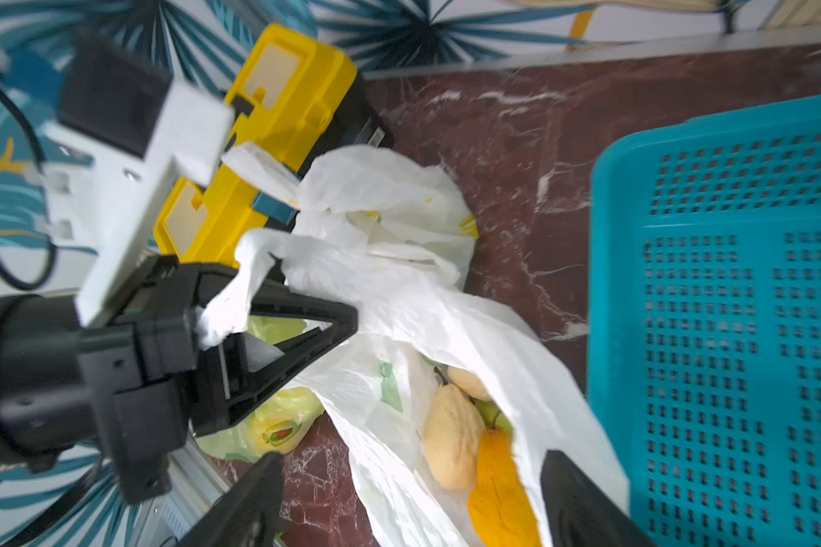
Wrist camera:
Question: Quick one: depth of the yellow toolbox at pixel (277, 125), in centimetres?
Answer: Close to 39.0 centimetres.

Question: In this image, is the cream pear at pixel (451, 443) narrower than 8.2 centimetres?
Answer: yes

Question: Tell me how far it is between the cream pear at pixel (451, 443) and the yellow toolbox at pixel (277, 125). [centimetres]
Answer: About 37.7 centimetres, straight-line.

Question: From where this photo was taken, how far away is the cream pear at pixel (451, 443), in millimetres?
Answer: It's roughly 253 millimetres from the lens.

